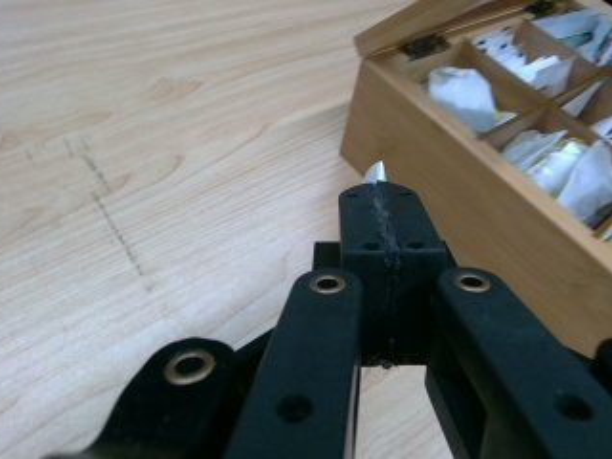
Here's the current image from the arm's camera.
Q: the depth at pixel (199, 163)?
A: It's 26.8 centimeters away.
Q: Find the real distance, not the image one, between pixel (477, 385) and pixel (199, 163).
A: It comes to 23.6 centimeters.
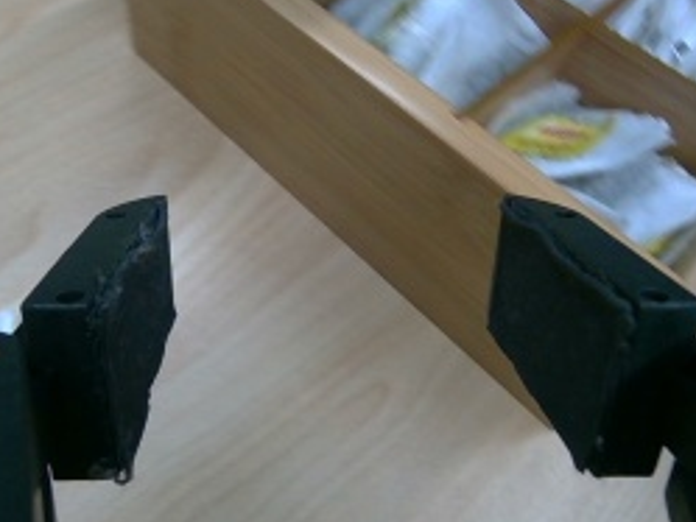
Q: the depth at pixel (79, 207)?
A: It's 21.5 centimeters away.
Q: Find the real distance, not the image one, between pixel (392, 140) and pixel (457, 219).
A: It comes to 2.9 centimeters.
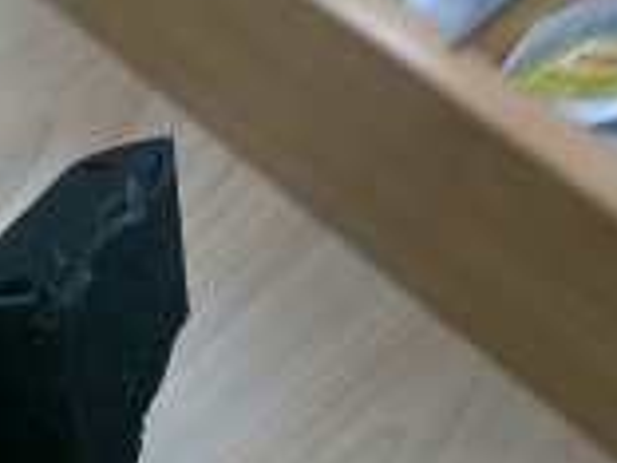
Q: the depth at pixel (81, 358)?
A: It's 7.7 centimeters away.
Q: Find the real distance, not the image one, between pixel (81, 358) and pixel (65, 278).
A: It comes to 0.7 centimeters.
